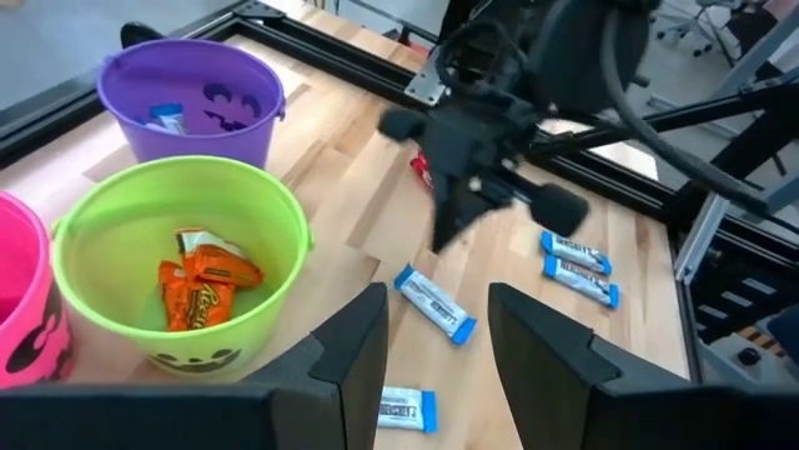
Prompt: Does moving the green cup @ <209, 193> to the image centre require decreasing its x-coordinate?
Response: no

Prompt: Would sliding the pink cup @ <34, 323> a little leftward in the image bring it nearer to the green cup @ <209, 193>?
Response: no

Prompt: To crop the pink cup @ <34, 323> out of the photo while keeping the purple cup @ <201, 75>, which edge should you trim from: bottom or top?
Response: bottom

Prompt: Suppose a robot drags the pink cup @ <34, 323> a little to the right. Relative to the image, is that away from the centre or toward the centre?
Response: toward the centre

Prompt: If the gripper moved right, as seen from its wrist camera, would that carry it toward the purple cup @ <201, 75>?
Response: no

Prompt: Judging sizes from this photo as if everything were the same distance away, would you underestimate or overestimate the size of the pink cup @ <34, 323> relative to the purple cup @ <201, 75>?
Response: overestimate

